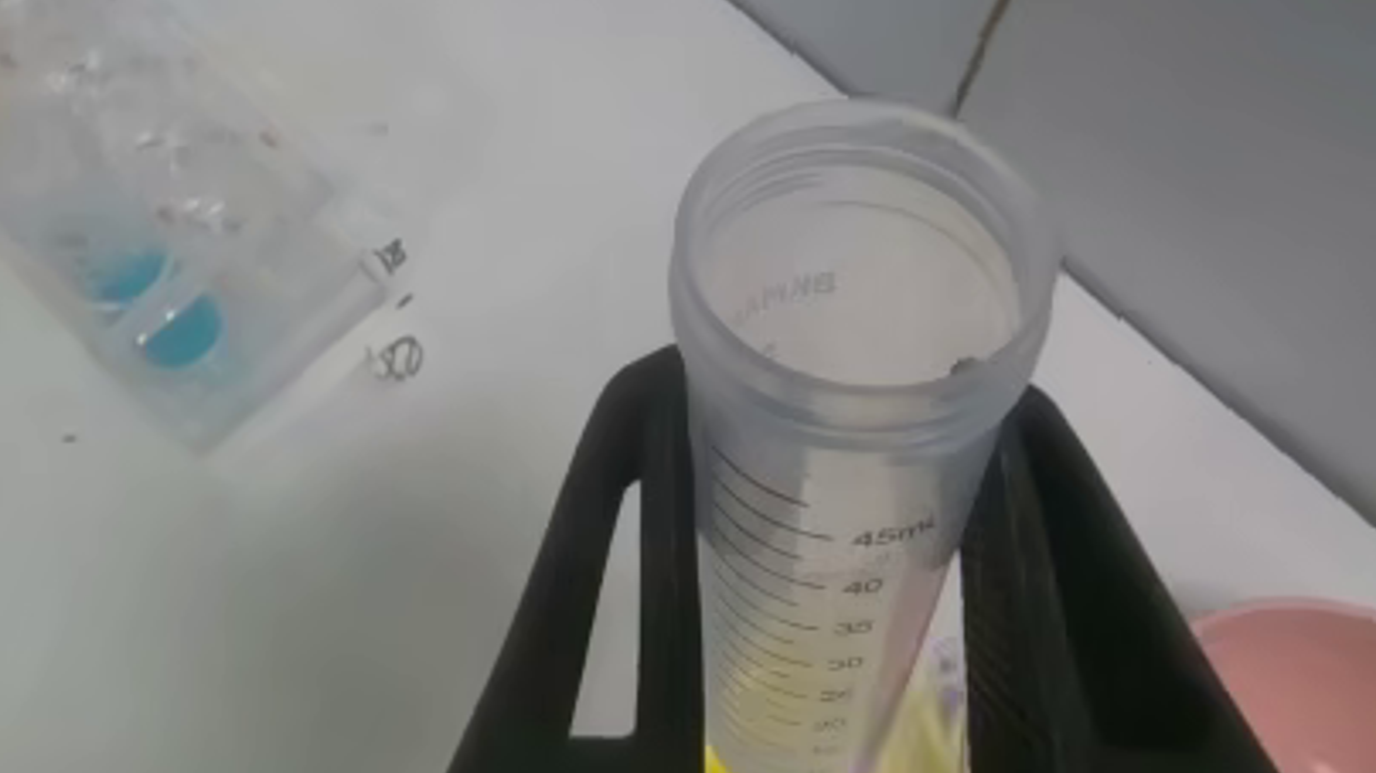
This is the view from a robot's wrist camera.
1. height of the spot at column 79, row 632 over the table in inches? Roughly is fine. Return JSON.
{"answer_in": 0}
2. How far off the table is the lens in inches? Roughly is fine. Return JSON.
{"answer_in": 14}
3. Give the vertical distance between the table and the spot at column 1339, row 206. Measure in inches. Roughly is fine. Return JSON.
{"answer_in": 4}
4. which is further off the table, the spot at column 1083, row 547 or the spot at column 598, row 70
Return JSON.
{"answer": "spot at column 1083, row 547"}
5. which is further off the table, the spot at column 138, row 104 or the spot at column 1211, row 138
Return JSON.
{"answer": "spot at column 1211, row 138"}
